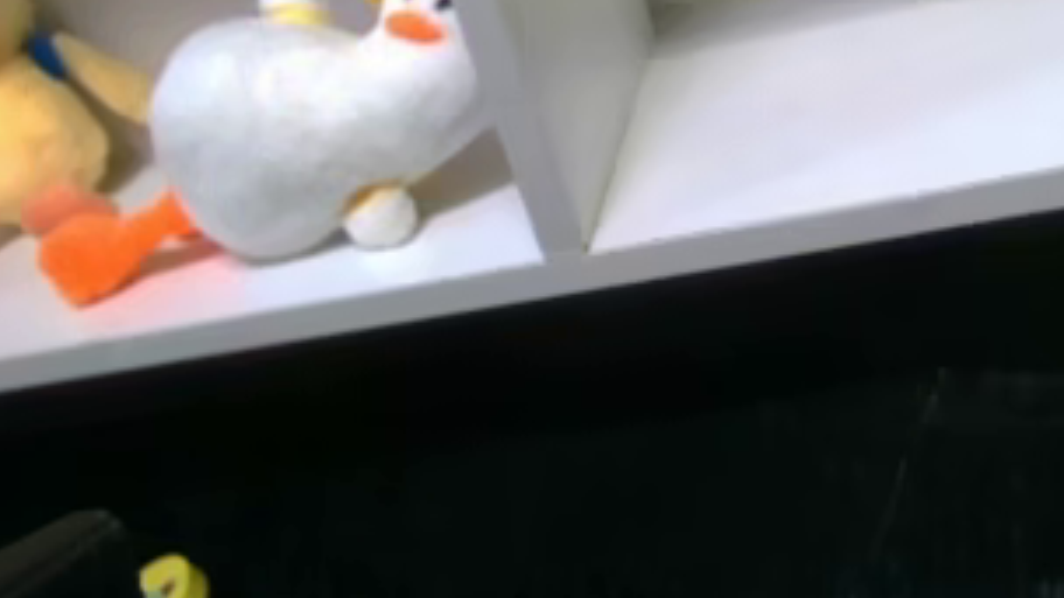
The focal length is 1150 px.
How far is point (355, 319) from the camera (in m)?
0.337
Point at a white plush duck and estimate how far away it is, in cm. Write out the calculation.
Pixel: (309, 117)
Opposite edges: (226, 21), (278, 257)
Span in pixels = √((278 − 226)² + (257 − 21)²) = 242 px
Real span ≈ 7.5 cm
Distance = focal length × real span / span in pixels = 1150 × 7.5 / 242 = 35.6 cm
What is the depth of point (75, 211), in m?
0.422
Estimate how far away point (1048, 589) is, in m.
0.294
